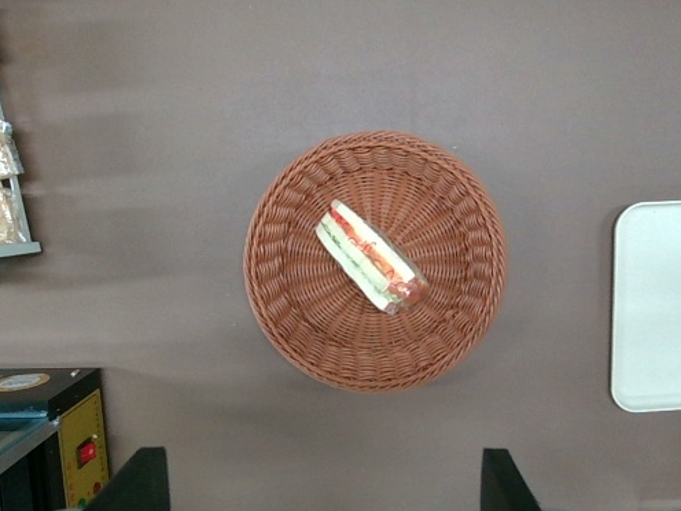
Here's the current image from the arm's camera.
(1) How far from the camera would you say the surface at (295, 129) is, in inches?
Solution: 24.1
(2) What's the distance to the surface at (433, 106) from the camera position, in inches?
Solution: 23.8
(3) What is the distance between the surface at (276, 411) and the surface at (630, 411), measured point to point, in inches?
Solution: 17.2
